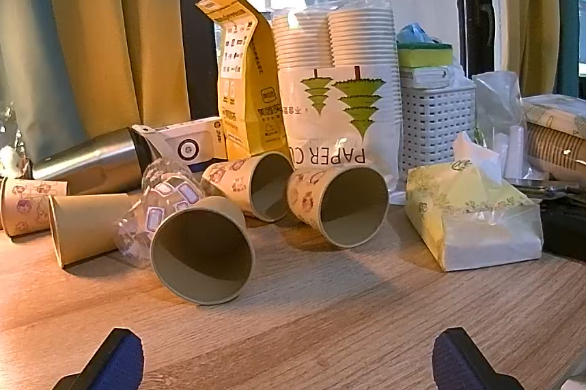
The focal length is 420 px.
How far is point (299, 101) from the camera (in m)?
0.461
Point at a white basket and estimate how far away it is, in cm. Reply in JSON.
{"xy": [436, 115], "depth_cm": 44.5}
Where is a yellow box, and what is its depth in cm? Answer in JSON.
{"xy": [250, 106], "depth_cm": 50.9}
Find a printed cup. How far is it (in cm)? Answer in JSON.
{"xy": [253, 183], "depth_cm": 40.7}
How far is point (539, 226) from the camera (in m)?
0.297
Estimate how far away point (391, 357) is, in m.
0.232
